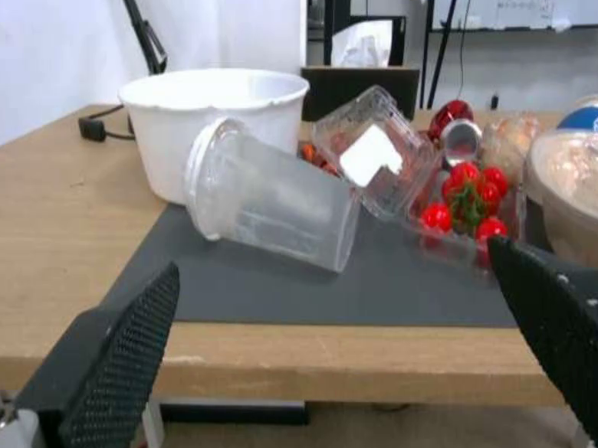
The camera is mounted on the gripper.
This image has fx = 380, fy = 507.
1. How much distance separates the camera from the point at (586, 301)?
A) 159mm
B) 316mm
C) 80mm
C) 80mm
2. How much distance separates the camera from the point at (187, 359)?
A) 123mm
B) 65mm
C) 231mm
C) 231mm
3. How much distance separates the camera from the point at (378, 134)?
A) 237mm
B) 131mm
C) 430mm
C) 430mm
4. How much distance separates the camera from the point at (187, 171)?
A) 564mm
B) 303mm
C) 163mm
B) 303mm
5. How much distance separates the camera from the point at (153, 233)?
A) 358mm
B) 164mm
A) 358mm
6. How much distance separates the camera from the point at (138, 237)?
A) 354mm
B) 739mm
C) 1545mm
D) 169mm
A) 354mm
